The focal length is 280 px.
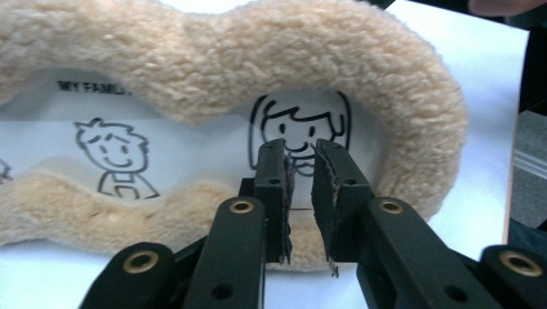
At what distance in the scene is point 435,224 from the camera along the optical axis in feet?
0.589

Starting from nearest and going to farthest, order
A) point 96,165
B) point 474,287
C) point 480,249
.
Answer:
point 474,287 → point 96,165 → point 480,249

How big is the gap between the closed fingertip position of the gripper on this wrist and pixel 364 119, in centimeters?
3.3

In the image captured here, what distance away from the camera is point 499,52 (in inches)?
13.26

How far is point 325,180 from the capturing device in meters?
0.087

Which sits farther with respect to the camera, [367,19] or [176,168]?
[176,168]

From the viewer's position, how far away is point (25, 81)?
0.104m

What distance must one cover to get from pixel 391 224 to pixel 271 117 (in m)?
0.070

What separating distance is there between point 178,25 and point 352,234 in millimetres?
83

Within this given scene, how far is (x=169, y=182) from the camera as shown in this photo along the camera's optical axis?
143 millimetres

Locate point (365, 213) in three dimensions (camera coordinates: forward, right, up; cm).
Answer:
(7.2, 2.4, -1.5)

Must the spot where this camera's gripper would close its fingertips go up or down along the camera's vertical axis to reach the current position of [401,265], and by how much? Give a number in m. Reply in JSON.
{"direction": "down", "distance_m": 0.019}

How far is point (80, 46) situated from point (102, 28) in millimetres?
10

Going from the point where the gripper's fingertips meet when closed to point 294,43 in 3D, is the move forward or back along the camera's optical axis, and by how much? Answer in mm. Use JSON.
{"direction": "back", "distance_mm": 27}

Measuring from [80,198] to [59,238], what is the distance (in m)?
0.024

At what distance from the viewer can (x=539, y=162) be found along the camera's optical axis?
124.4 cm

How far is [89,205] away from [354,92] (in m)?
0.139

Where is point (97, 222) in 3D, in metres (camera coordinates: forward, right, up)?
(0.142, -0.090, -0.034)

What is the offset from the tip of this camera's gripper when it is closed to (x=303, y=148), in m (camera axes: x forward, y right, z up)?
(0.004, 0.003, 0.004)

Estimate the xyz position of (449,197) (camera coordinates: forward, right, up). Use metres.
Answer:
(0.193, 0.122, -0.030)

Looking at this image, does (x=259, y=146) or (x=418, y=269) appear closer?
(x=418, y=269)

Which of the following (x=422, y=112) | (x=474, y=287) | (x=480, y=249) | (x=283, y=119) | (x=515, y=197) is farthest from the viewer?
(x=515, y=197)

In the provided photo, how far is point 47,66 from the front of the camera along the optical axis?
0.095 meters

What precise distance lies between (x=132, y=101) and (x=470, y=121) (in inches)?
10.63

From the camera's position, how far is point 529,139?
134.7 cm

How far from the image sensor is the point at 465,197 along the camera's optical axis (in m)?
0.194

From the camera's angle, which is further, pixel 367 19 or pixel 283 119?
pixel 283 119
